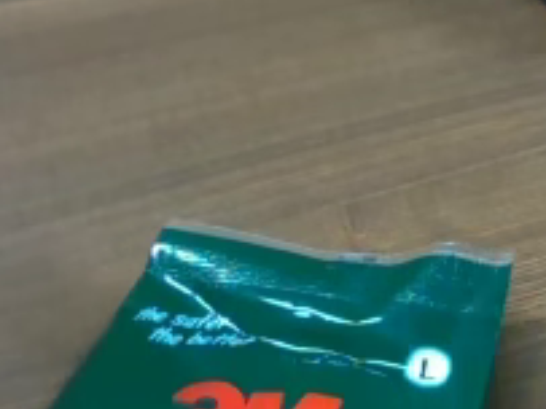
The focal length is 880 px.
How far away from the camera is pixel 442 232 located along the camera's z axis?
35.9 cm

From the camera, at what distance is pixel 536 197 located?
364 millimetres

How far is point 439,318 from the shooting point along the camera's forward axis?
285 millimetres

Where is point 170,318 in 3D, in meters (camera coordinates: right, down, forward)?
(-0.033, 0.039, 0.321)

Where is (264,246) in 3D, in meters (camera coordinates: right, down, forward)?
(-0.001, 0.015, 0.333)

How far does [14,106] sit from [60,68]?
3.8 cm

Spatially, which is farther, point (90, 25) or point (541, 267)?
point (90, 25)

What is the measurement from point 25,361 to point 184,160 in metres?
0.124

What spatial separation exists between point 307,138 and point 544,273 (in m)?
0.145

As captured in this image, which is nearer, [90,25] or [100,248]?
[100,248]

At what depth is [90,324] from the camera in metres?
0.355

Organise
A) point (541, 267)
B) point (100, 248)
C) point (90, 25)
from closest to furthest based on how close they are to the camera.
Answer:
point (541, 267) → point (100, 248) → point (90, 25)

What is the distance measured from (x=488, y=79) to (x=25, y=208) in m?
0.227

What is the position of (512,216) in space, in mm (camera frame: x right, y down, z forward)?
(100, 5, 358)

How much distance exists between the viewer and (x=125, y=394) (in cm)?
30.0

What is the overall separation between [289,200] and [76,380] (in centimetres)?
12.4

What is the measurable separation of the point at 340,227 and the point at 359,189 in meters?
0.026

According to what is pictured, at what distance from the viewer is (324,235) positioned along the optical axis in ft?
1.217

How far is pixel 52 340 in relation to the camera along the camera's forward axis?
13.87 inches

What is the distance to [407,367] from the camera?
278 millimetres

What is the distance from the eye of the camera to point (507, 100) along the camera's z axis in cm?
42.6

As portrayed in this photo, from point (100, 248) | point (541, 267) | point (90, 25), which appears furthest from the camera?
point (90, 25)
